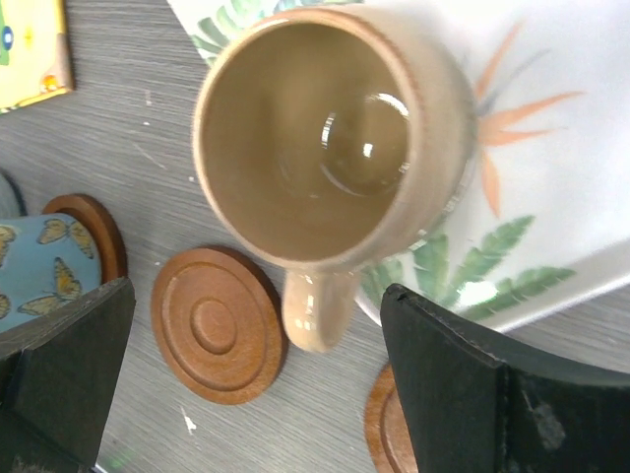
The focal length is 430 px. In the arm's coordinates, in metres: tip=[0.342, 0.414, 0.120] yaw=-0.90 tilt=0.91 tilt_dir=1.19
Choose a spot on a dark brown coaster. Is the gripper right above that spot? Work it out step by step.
Dark brown coaster: pixel (220, 337)
Going straight down, the gripper lands at: (293, 279)
Gap right in the picture ≈ -0.094 m
Gap up in the picture ≈ -0.063 m
Picture right, in the arm's axes = (cos(yaw), sin(yaw)) = (cos(-0.90), sin(-0.90)) = (0.622, -0.783)
Picture up, in the arm's axes = (-sin(yaw), cos(yaw)) = (0.783, 0.622)
Move = gap right × picture right + gap up × picture up = -0.094 × (0.622, -0.783) + (-0.063) × (0.783, 0.622) = (-0.108, 0.034) m
Target = tip + move = (0.342, 0.414) + (-0.108, 0.034) = (0.234, 0.448) m
Length of the move = √((-0.108)² + 0.034²) = 0.113 m
Lined up (within 0.02 m)? 0.113 ≥ 0.02, so no
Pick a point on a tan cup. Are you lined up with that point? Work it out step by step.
Tan cup: pixel (337, 122)
Going straight down, the gripper lands at: (293, 279)
Gap right in the picture ≈ -0.002 m
Gap up in the picture ≈ 0.068 m
Picture right, in the arm's axes = (cos(yaw), sin(yaw)) = (cos(-0.90), sin(-0.90)) = (0.622, -0.783)
Picture up, in the arm's axes = (-sin(yaw), cos(yaw)) = (0.783, 0.622)
Move = gap right × picture right + gap up × picture up = -0.002 × (0.622, -0.783) + 0.068 × (0.783, 0.622) = (0.052, 0.044) m
Target = tip + move = (0.342, 0.414) + (0.052, 0.044) = (0.394, 0.458) m
Length of the move = √(0.052² + 0.044²) = 0.068 m
Lined up (within 0.02 m)? 0.068 ≥ 0.02, so no
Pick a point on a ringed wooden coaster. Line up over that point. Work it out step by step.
Ringed wooden coaster: pixel (79, 206)
Going straight down, the gripper lands at: (293, 279)
Gap right in the picture ≈ -0.226 m
Gap up in the picture ≈ 0.024 m
Picture right, in the arm's axes = (cos(yaw), sin(yaw)) = (cos(-0.90), sin(-0.90)) = (0.622, -0.783)
Picture up, in the arm's axes = (-sin(yaw), cos(yaw)) = (0.783, 0.622)
Move = gap right × picture right + gap up × picture up = -0.226 × (0.622, -0.783) + 0.024 × (0.783, 0.622) = (-0.122, 0.192) m
Target = tip + move = (0.342, 0.414) + (-0.122, 0.192) = (0.220, 0.606) m
Length of the move = √((-0.122)² + 0.192²) = 0.227 m
Lined up already (within 0.02 m)? 0.227 ≥ 0.02, so no
